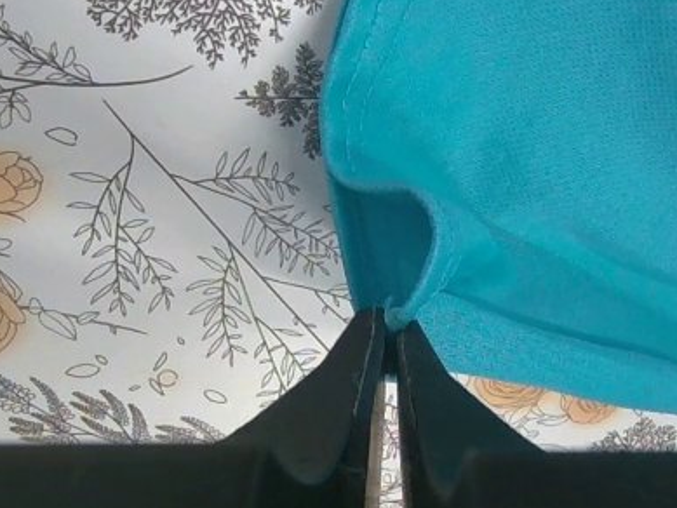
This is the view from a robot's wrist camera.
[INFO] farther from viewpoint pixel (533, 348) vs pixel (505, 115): Pixel (533, 348).
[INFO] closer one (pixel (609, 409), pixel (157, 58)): Pixel (157, 58).
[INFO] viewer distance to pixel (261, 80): 174 mm.
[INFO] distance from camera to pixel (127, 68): 166 mm.
